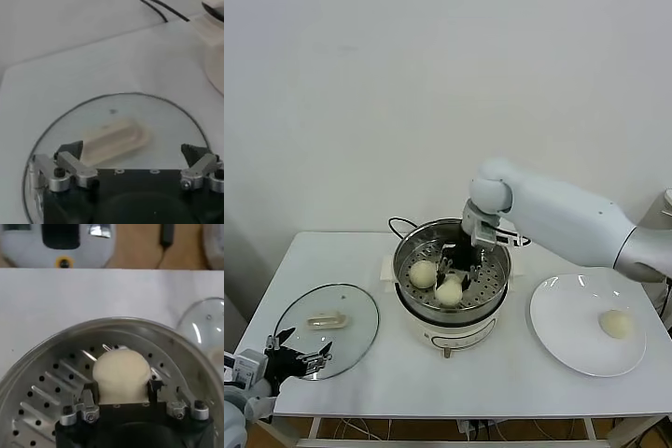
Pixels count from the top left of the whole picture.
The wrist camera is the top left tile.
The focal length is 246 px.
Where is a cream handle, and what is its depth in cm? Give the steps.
Location: (115, 138)
Edges: (106, 125), (119, 156)
Apparent span = √((119 - 106)² + (156 - 125)²) = 34 px
True span ≈ 4.7 cm
Depth = focal length · true span / apparent span = 246 · 4.7 / 34 = 34.0 cm
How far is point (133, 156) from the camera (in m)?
0.359
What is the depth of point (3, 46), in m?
0.612
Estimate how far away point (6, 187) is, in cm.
36.8
